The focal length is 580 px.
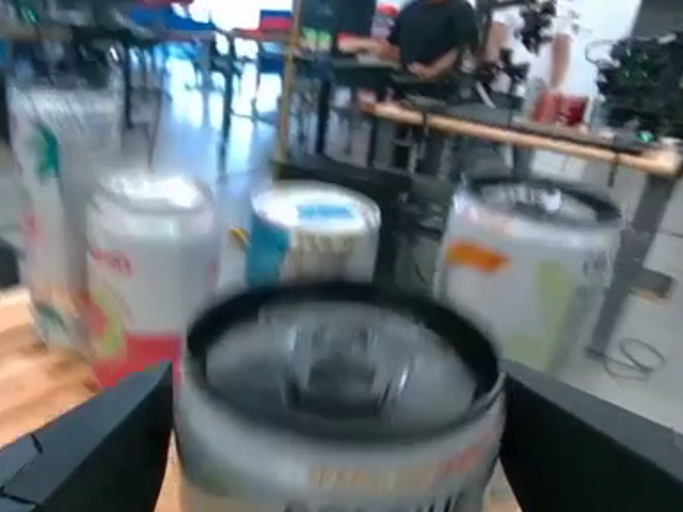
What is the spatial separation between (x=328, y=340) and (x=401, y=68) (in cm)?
322.3

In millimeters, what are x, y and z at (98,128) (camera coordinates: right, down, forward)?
(-129, -68, 297)

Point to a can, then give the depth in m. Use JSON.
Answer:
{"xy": [340, 440], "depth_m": 0.072}

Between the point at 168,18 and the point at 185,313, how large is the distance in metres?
5.221

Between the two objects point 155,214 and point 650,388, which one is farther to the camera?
point 650,388

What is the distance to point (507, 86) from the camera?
3.196m

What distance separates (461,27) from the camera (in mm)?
3142

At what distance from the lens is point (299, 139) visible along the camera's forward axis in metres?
3.846

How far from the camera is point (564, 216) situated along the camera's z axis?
0.199 metres

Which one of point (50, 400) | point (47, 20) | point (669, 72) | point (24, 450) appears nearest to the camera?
point (24, 450)

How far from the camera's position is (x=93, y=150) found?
0.297 m

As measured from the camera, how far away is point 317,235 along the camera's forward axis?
0.213 metres

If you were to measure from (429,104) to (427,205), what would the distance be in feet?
1.654

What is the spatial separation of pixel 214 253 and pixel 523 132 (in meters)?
2.294

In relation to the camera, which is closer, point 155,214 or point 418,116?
point 155,214

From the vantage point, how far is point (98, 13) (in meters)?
4.318

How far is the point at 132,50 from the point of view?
489.8cm

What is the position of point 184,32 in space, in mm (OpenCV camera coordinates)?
(-1338, -1888, 4827)
